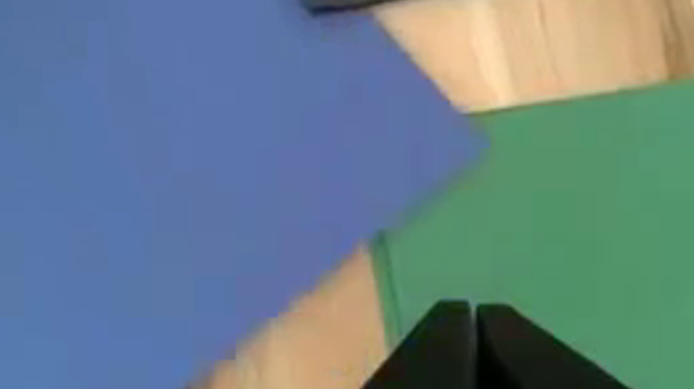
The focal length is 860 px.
The 3D distance between pixel [144, 9] and pixel [176, 152] comes to 5.1 centimeters.
The z-distance from the camera to pixel [443, 133] is 29.7 centimeters.
In this image, the depth of pixel [144, 9] is roughly 29.9 centimeters.
By my estimate, pixel [94, 96] is 29.3 centimeters from the camera.
